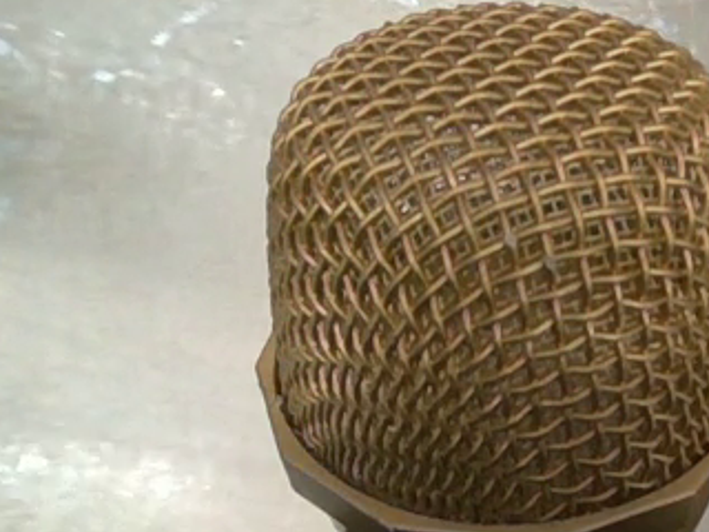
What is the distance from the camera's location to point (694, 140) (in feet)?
0.291

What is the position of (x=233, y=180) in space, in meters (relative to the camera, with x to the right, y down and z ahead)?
(-0.034, -0.025, 0.305)

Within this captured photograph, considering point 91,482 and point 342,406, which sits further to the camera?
point 91,482

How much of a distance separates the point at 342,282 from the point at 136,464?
0.798 ft

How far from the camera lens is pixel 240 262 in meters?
0.308

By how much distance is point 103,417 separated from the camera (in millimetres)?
316

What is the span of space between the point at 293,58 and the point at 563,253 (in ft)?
0.743

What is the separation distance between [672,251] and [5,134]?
254 mm

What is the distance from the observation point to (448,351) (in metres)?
0.087

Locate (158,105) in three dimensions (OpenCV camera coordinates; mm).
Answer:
(-54, -45, 302)

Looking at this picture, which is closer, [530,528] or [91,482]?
[530,528]

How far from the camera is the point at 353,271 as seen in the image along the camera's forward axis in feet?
0.297

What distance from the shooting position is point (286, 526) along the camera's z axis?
0.320m

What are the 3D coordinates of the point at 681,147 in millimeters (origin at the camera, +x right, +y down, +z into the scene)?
(31, -12, 88)

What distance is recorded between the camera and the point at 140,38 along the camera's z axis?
30.0cm

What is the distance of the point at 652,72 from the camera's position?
0.093 m

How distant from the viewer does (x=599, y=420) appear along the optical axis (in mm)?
87

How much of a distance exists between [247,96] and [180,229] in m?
0.044

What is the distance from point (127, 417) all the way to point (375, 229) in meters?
0.243

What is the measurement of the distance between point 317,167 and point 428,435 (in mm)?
27

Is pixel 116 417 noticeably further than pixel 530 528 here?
Yes
